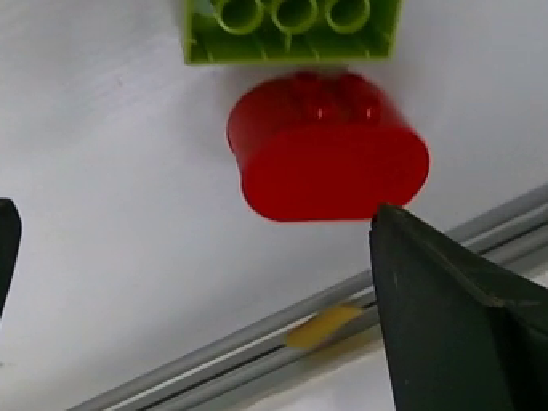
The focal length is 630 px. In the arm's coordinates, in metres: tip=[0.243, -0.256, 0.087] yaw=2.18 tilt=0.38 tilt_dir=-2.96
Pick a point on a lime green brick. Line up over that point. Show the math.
Lime green brick: at (265, 0)
Going straight down, the gripper lands at: (158, 85)
Offset right in the image ≈ 0.030 m
Offset up in the image ≈ 0.035 m
Image right, in the arm's axes = (cos(yaw), sin(yaw)) = (cos(2.18), sin(2.18)) = (-0.572, 0.820)
Image up, in the arm's axes = (-sin(yaw), cos(yaw)) = (-0.820, -0.572)
Move = offset right * image right + offset up * image up = 0.030 * (-0.572, 0.820) + 0.035 * (-0.820, -0.572) = (-0.046, 0.005) m
New position = tip + move = (0.243, -0.256) + (-0.046, 0.005) = (0.197, -0.251) m
Distance to move = sqrt((-0.046)^2 + 0.005^2) = 0.046 m
Lined up before the move (within 0.02 m)? 0.046 >= 0.02, so no
